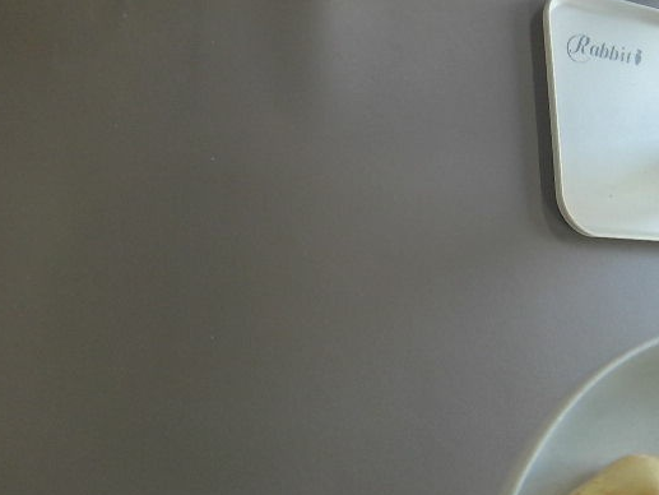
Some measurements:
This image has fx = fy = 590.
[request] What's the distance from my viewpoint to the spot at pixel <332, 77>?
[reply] ~432 mm
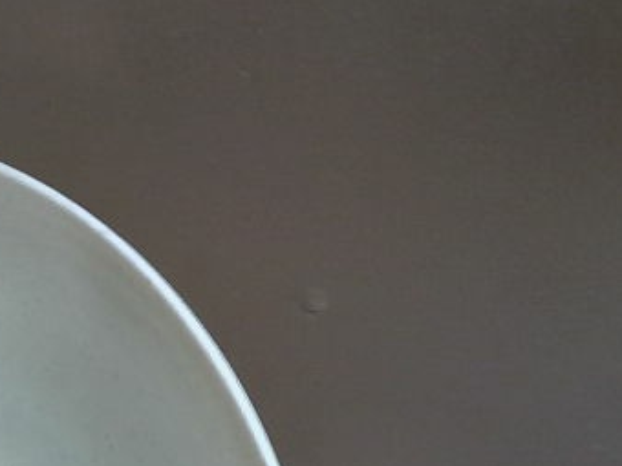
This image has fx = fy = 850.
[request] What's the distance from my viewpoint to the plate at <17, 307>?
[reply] ~189 mm
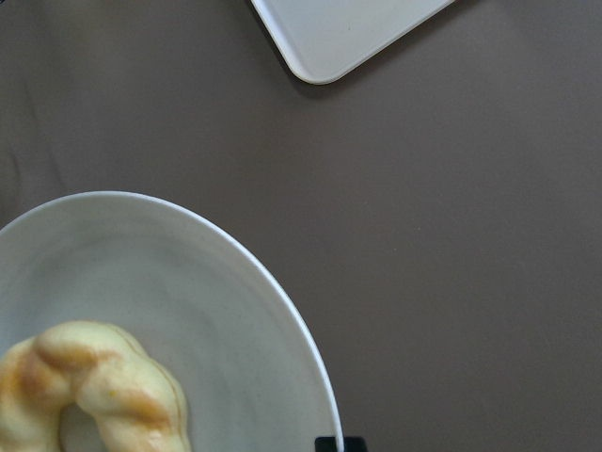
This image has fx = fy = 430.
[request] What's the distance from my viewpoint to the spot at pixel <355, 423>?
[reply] ~353 mm
